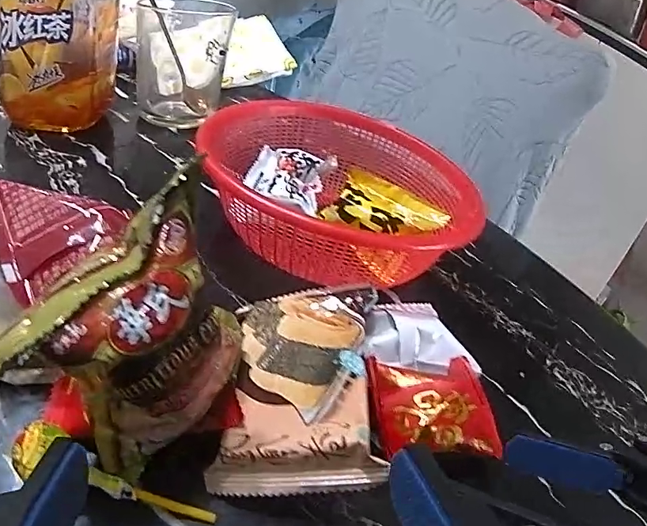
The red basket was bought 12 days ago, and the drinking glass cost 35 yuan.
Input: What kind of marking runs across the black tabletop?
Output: White marble-like veins
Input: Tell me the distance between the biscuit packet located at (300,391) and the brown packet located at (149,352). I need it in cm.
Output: 7.6 cm.
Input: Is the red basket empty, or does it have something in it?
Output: It has a few packets in it
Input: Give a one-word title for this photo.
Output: Snacks
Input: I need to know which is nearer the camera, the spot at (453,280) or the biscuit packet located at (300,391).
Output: The biscuit packet located at (300,391).
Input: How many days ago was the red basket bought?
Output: The red basket was bought 12 days ago.
